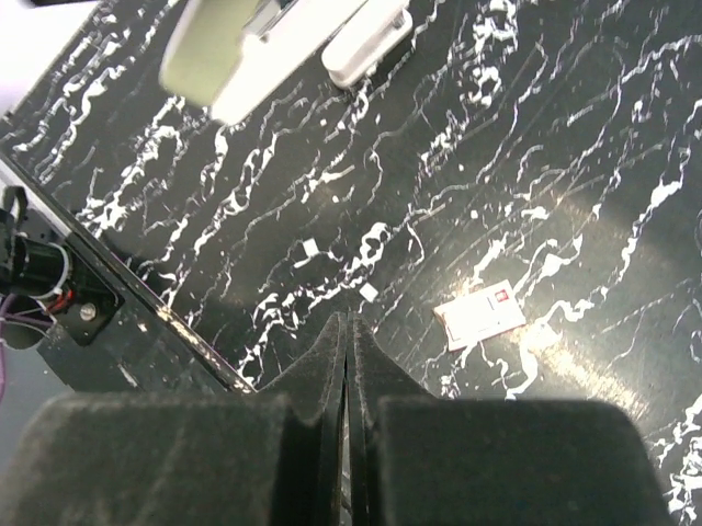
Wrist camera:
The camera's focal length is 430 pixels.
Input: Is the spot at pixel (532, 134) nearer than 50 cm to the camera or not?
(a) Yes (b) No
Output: (a) Yes
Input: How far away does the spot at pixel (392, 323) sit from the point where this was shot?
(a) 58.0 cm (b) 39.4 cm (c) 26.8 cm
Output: (b) 39.4 cm
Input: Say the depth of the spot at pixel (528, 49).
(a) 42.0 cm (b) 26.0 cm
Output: (a) 42.0 cm
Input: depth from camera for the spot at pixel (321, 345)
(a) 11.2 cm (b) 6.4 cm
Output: (a) 11.2 cm
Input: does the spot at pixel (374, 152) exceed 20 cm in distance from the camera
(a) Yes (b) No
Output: (a) Yes
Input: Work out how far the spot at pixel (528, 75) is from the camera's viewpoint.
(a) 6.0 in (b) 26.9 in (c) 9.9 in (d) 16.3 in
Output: (d) 16.3 in
